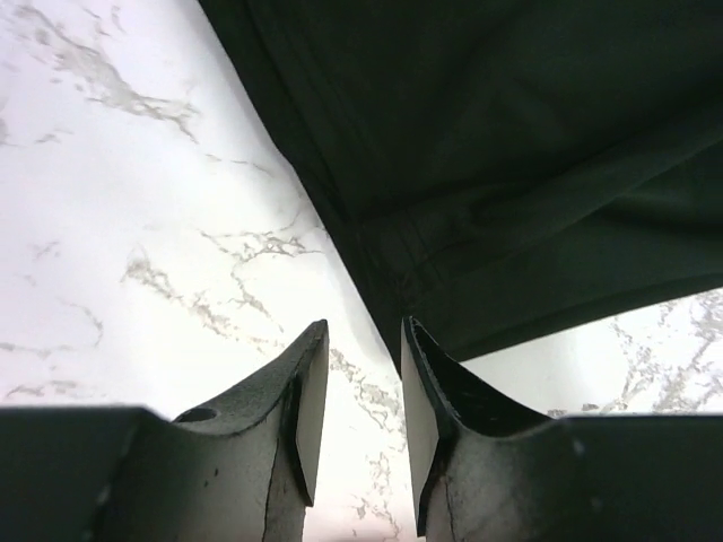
the spot at (32, 117) to the spot at (307, 453) depth separation (centimetres): 6.8
the spot at (495, 123) depth estimate (centimetres): 17.0
the spot at (175, 236) vs the spot at (619, 368) closest: spot at (175, 236)
the spot at (619, 368) to the spot at (658, 285) straight line (centimetres): 5.1
farther from viewpoint the spot at (562, 78) vs the spot at (658, 285): spot at (658, 285)
3D distance between the spot at (307, 453) and the spot at (175, 236) (centimetres): 12.7
